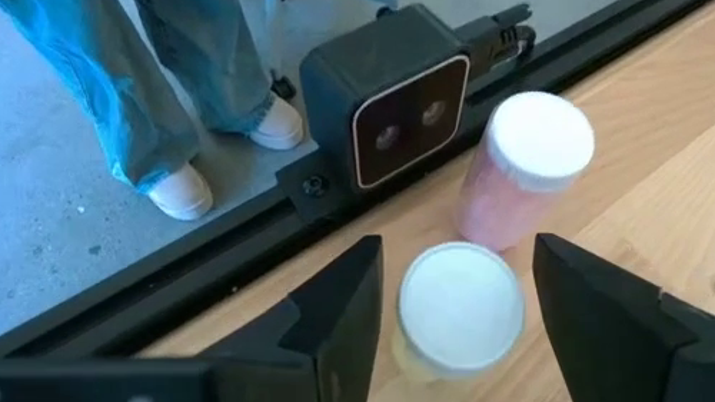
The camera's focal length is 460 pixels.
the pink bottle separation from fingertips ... 1.2in.
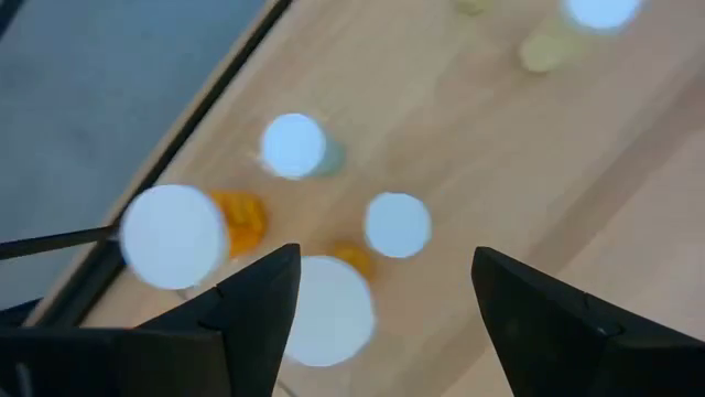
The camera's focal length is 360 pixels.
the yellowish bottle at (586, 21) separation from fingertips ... 4.6in.
